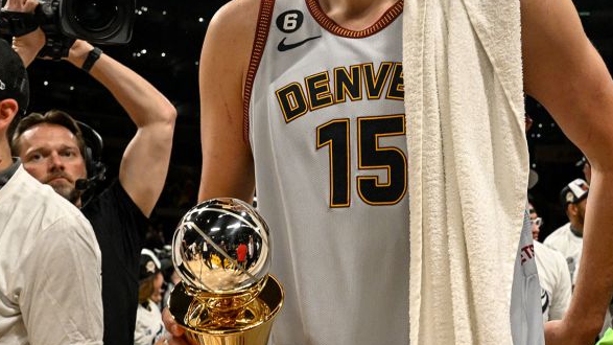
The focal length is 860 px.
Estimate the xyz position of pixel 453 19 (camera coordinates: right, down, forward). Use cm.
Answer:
(28, -29, 161)

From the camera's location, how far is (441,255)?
1.49 m

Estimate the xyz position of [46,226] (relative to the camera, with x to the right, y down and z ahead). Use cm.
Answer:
(-71, 14, 244)

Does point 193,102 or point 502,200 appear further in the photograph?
point 193,102

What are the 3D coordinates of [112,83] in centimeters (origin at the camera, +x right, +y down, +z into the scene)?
(-77, -36, 347)

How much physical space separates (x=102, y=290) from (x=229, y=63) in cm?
159

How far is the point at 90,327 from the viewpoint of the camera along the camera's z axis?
2347 mm

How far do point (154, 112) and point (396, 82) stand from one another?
209 cm

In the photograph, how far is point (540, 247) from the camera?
5282 mm

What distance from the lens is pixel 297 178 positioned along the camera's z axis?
1.66 metres

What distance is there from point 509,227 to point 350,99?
385 millimetres

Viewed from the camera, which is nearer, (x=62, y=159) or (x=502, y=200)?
(x=502, y=200)

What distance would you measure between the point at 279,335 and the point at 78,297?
2.79 ft

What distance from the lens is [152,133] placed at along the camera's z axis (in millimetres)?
3512

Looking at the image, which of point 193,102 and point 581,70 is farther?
point 193,102

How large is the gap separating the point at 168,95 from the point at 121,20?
13.9 meters

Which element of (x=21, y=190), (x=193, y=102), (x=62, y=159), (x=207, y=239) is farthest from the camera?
(x=193, y=102)

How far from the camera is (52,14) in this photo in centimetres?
284

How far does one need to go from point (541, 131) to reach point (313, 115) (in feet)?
57.0

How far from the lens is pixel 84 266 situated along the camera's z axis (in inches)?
94.3

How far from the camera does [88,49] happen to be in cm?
343

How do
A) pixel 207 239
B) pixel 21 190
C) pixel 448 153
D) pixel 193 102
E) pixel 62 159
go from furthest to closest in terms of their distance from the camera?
pixel 193 102
pixel 62 159
pixel 21 190
pixel 448 153
pixel 207 239

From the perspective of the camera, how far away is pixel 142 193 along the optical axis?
134 inches
